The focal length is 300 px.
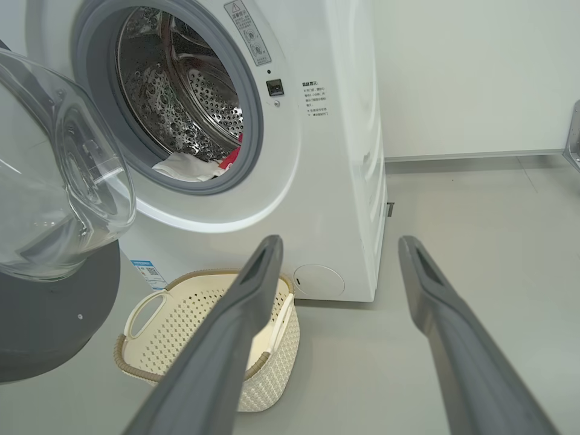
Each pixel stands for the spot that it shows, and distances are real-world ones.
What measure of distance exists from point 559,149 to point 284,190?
97.6 cm

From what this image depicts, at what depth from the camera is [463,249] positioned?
73.7 centimetres

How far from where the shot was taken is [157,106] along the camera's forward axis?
0.698 metres

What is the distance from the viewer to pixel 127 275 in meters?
1.014

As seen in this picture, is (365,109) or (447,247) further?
(447,247)

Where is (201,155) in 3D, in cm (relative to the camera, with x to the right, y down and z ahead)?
(-18.6, -13.1, 67.8)

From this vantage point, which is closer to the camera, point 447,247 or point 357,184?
point 357,184

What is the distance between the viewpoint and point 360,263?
0.578 metres

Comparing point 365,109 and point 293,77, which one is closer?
point 293,77

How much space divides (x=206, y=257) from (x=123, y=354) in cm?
24.7

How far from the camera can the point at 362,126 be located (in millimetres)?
536

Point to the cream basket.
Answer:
[141, 368]

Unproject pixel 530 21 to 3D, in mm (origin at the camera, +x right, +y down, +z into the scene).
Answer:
(634, -524, 733)

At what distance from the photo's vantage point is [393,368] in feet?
1.726

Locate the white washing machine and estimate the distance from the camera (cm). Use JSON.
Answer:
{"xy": [329, 182], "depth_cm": 49.1}

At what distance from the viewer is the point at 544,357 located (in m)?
0.460

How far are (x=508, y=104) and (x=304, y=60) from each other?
31.94 inches

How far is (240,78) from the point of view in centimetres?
45.7

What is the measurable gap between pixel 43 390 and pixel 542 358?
1045mm
